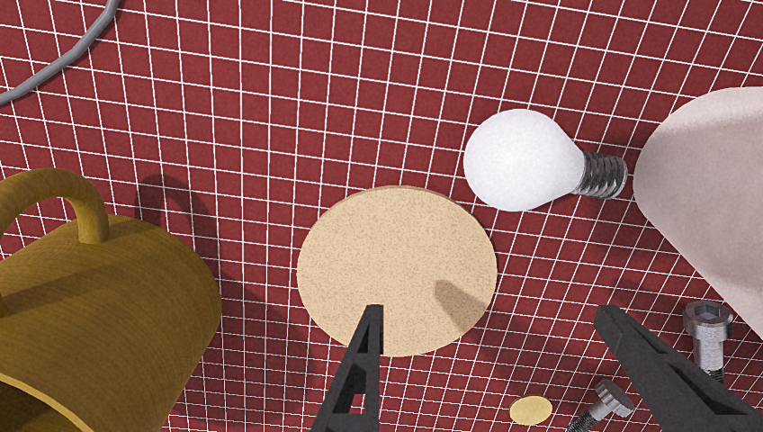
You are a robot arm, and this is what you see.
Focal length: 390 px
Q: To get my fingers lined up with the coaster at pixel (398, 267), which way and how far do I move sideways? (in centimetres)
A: 3.0 cm left
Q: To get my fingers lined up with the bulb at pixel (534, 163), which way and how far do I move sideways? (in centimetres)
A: 1.3 cm right
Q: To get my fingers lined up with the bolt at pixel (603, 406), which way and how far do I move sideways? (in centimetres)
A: 8.3 cm right
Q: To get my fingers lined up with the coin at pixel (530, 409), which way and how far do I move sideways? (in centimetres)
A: 4.9 cm right
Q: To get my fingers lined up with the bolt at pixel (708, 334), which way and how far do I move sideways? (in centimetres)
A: 11.6 cm right
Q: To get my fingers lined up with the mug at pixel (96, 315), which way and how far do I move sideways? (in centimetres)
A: 13.3 cm left
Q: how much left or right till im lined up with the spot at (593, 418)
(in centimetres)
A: 8.0 cm right
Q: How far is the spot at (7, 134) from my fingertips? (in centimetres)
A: 20.6 cm
